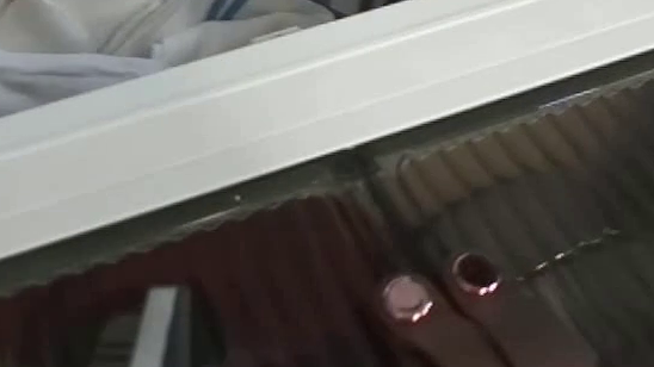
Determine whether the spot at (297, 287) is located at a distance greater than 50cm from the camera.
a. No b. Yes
a
